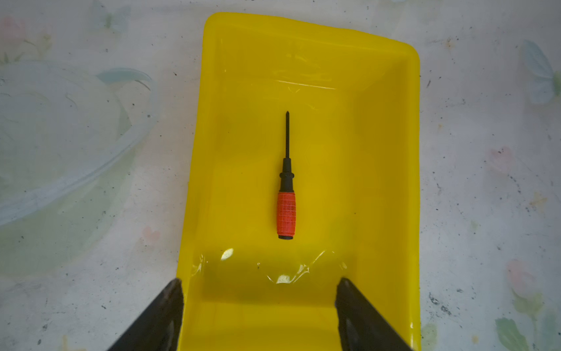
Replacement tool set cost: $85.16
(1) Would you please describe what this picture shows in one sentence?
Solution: A small screwdriver with a red and black handle lies in a yellow plastic bin on a pale floral surface, with a clear rounded container at the left and two dark gripper fingers at the bottom.
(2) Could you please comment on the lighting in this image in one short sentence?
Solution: The lighting is somewhat dim, with a few bright reflections on the shiny yellow plastic.
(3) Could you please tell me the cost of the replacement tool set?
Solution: The replacement tool set costs $85.16.
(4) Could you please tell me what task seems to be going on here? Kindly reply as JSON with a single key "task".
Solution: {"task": "picking up a screwdriver from a yellow bin, or having just placed it there"}
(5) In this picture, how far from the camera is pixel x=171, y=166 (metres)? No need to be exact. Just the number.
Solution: 0.22
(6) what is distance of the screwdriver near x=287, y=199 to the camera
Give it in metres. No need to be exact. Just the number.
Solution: 0.23
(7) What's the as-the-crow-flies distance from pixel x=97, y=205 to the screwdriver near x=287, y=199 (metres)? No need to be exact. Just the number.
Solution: 0.19
